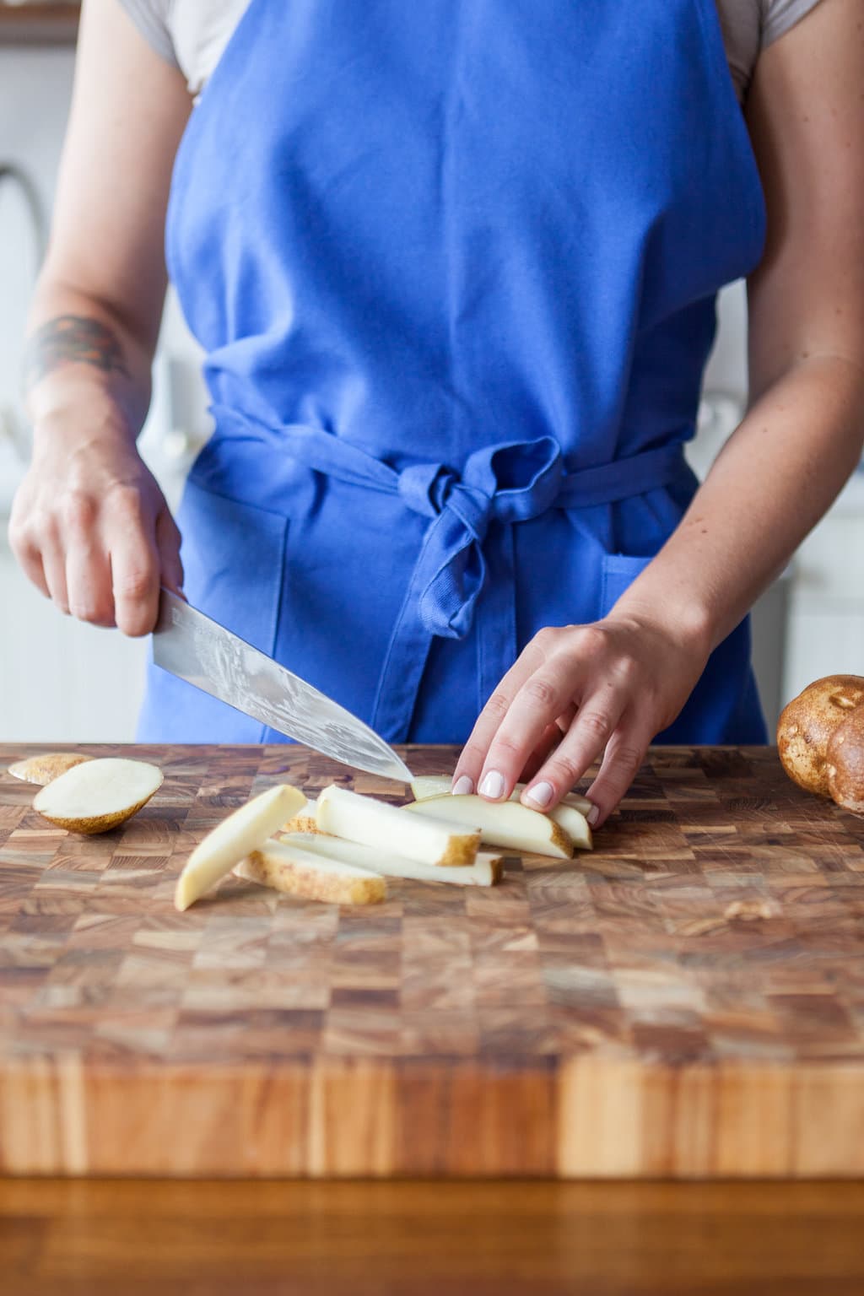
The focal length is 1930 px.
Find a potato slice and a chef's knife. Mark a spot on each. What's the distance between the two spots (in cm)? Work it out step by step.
Potato slice: at (402, 866), depth ≈ 101.0 cm
Chef's knife: at (264, 688), depth ≈ 112.8 cm
Offset in the image plane ≈ 12.2 cm
Depth offset = 112.8 - 101.0 = 11.8 cm
Straight-line distance = √(offset in the image plane² + depth offset²) = √(12.2² + 11.8²) = 17.0 cm
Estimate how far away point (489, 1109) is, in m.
0.839
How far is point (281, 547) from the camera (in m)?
1.252
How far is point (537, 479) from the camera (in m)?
1.200
